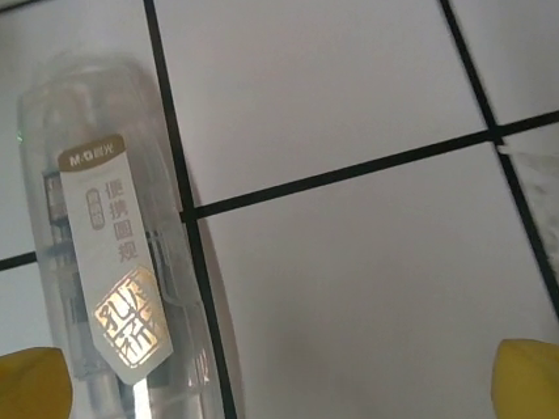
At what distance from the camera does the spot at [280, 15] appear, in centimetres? 17.9 cm.
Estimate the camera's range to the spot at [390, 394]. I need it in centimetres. 15.1 cm.
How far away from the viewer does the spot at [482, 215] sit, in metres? 0.157 m.
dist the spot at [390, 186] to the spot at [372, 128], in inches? 0.8 in.
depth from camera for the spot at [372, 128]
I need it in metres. 0.167 m.
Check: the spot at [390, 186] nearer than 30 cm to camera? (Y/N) Y.
